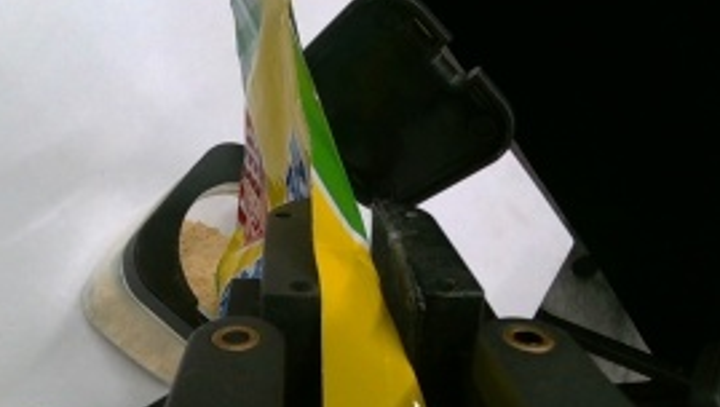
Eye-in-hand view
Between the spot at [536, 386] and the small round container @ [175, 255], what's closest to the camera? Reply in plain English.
Of the two, the spot at [536, 386] and the small round container @ [175, 255], the one nearest the camera is the spot at [536, 386].
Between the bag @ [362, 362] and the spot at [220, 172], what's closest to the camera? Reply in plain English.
Of the two, the bag @ [362, 362] and the spot at [220, 172], the one nearest the camera is the bag @ [362, 362].
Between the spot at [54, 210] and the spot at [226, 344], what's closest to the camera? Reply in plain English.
Of the two, the spot at [54, 210] and the spot at [226, 344], the one nearest the camera is the spot at [226, 344].
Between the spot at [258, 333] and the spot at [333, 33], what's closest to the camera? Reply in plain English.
Of the two, the spot at [258, 333] and the spot at [333, 33], the one nearest the camera is the spot at [258, 333].
